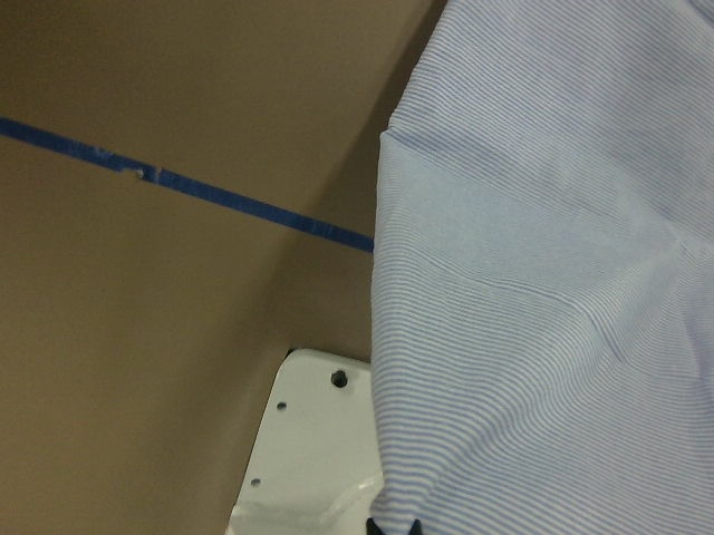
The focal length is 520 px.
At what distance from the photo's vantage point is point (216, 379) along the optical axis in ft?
1.128

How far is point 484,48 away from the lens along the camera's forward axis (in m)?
0.307

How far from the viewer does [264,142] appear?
314 mm

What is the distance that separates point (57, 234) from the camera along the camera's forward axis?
1.013ft

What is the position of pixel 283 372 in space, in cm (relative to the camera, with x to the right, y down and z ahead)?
(-4.8, 6.7, 34.1)

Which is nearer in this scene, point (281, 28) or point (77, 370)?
point (281, 28)

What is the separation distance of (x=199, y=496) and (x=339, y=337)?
0.149 m

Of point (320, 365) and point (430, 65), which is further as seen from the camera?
point (320, 365)

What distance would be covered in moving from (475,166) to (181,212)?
0.587 feet

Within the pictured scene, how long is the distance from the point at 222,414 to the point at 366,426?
98mm

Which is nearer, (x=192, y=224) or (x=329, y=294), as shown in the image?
(x=192, y=224)

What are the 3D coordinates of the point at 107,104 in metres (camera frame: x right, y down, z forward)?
(-0.143, -0.096, 0.297)

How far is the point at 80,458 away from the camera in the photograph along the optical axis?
1.121 feet

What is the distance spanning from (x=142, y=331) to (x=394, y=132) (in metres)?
0.200

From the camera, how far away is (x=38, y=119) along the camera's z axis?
294 millimetres

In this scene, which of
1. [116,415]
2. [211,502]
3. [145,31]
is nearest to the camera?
[145,31]

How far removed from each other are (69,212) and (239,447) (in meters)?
0.186

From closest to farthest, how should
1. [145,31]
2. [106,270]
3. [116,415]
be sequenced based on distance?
[145,31] < [106,270] < [116,415]

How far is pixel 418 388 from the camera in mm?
177

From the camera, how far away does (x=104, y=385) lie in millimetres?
334

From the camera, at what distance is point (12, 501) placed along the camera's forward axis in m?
0.342

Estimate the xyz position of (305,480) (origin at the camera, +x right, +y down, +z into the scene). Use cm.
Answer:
(-3.7, 14.7, 36.2)

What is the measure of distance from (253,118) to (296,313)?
0.125m
